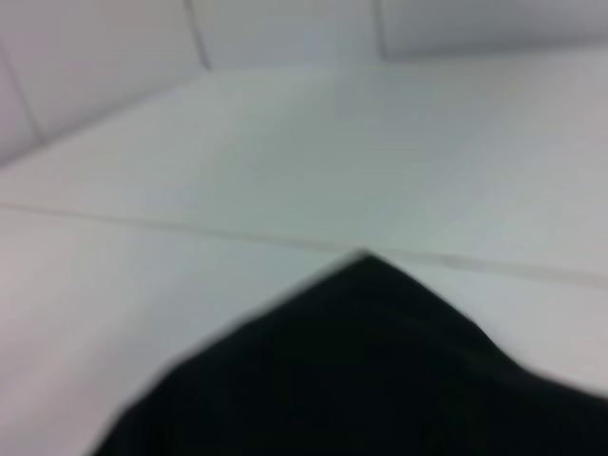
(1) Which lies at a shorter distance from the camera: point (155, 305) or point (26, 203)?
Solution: Point (155, 305)
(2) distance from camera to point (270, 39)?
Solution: 43.3 inches
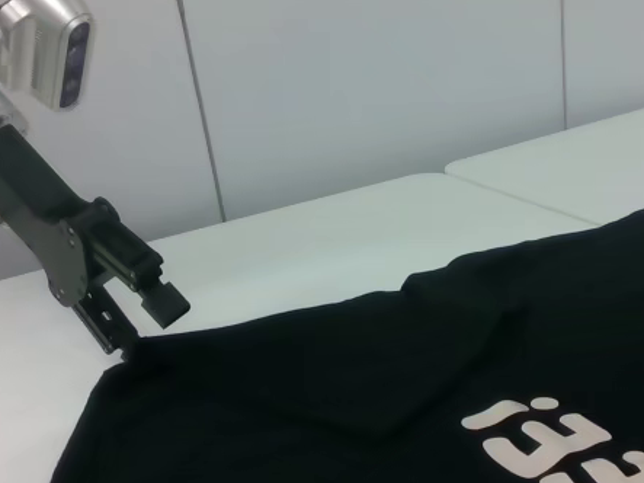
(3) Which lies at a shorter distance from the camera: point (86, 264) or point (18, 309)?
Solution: Point (86, 264)
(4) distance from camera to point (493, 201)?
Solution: 30.4 inches
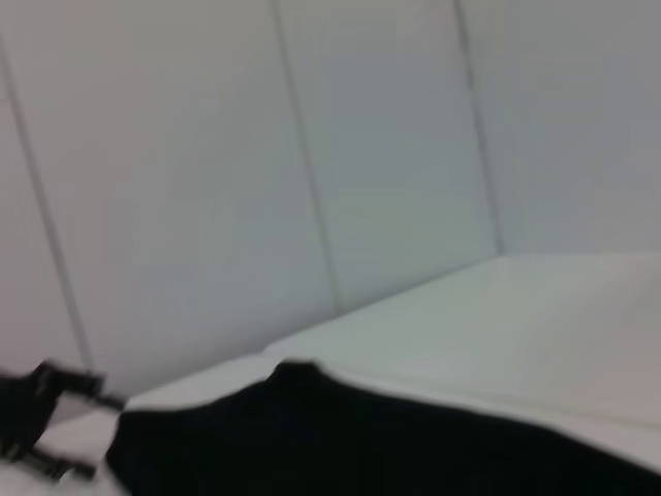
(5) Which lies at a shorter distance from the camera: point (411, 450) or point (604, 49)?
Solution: Point (411, 450)
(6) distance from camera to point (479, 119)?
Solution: 47.6 inches
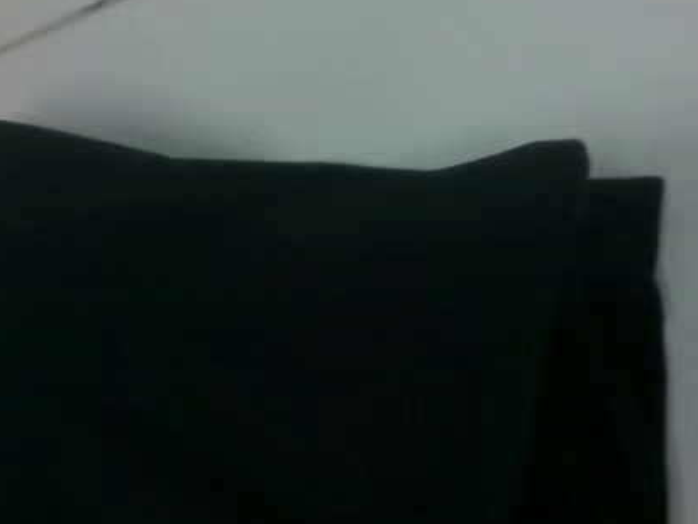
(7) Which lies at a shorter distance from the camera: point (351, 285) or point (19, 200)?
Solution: Point (351, 285)
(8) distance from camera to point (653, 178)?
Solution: 11.1 inches
